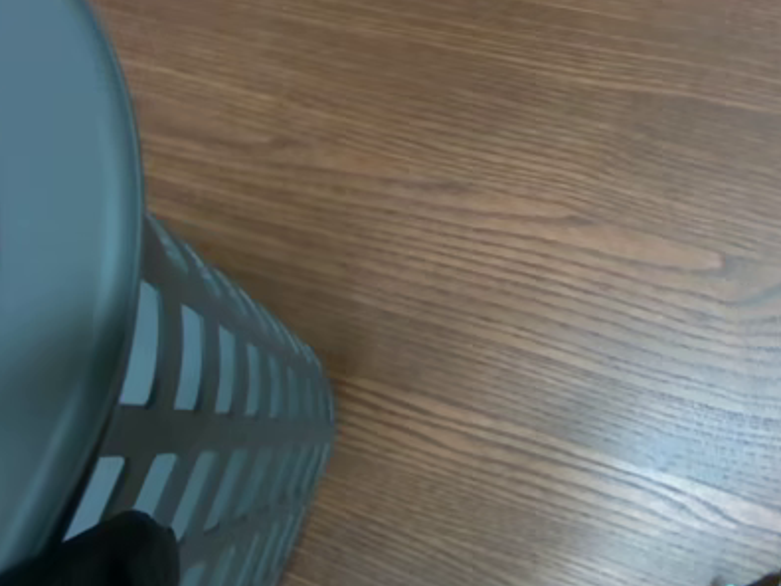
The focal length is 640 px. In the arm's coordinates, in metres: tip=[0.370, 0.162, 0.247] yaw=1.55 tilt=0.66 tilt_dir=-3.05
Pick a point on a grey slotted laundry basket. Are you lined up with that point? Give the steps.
Grey slotted laundry basket: at (80, 385)
Going straight down, the gripper lands at: (514, 483)
Offset right in the image: about -0.048 m
Offset up in the image: about 0.022 m
Image right, in the arm's axes = (cos(yaw), sin(yaw)) = (cos(1.55), sin(1.55)) = (0.021, 1.000)
Image up, in the arm's axes = (-sin(yaw), cos(yaw)) = (-1.000, 0.021)
Move = offset right * image right + offset up * image up = -0.048 * (0.021, 1.000) + 0.022 * (-1.000, 0.021) = (-0.023, -0.048) m
Target = tip + move = (0.370, 0.162) + (-0.023, -0.048) = (0.347, 0.114) m
Length of the move = sqrt((-0.023)^2 + (-0.048)^2) = 0.053 m
Lined up (within 0.02 m)? 0.053 >= 0.02, so no
